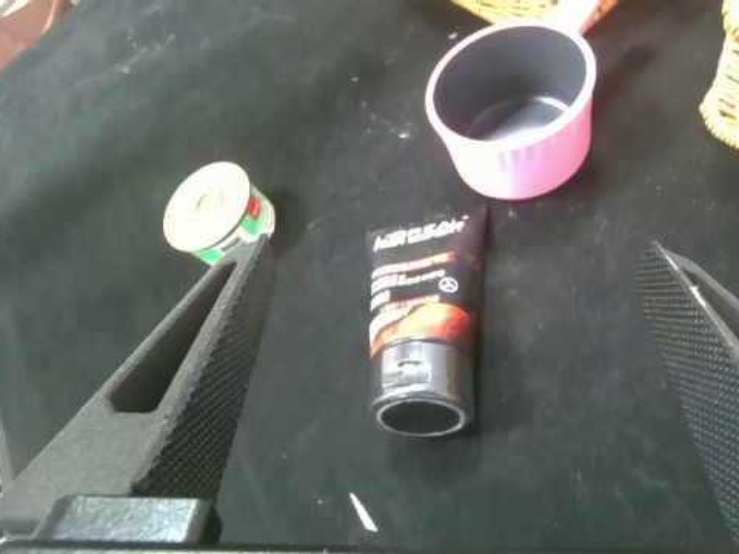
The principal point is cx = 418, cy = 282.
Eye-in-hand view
<question>Can you work out the 3D position of the tube relative to the camera? Please use x right, y down, z forward and give the numbers in centimetres.</question>
<answer>[0.5, -1.5, 27.3]</answer>
<question>Identify the pink cup and give its position relative to the camera as x, y, z in centimetres, using the axes x right, y down, z forward.</question>
<answer>[5.8, -12.2, 31.8]</answer>
